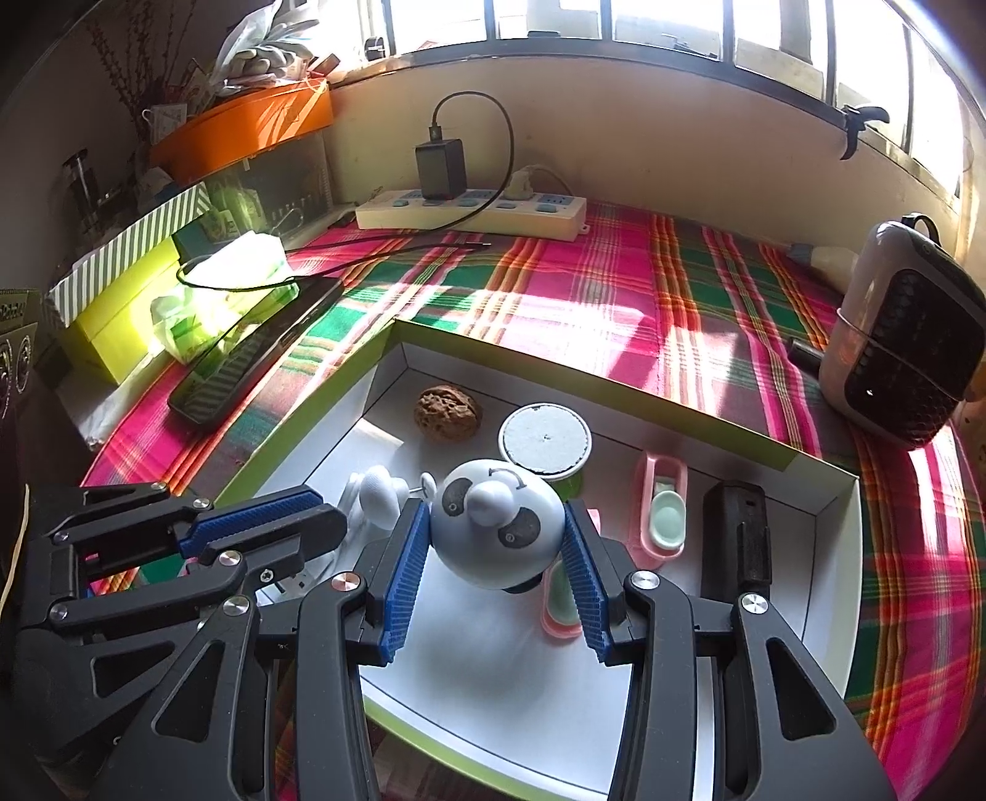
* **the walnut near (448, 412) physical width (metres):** 0.03
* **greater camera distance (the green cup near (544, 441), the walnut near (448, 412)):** walnut
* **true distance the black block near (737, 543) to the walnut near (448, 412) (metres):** 0.13
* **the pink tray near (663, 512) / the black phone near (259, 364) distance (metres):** 0.25
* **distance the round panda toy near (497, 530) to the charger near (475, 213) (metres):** 0.32
